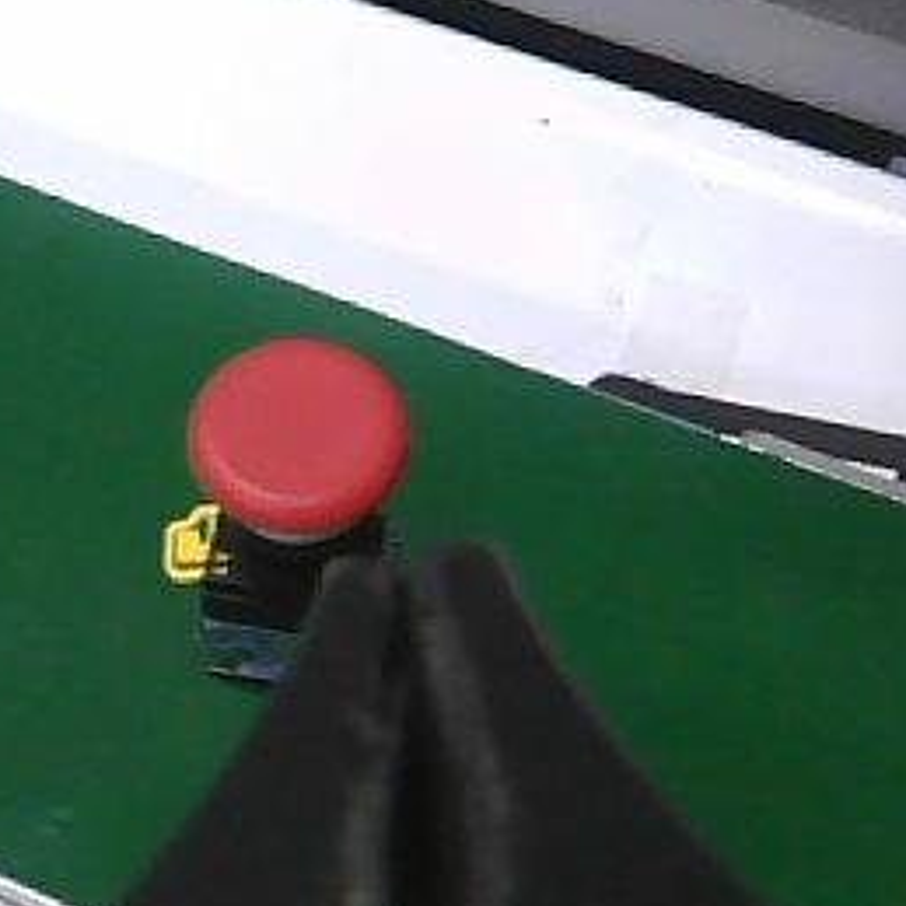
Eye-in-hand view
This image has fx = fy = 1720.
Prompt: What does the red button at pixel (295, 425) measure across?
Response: 36mm

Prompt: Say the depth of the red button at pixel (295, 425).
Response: 300mm

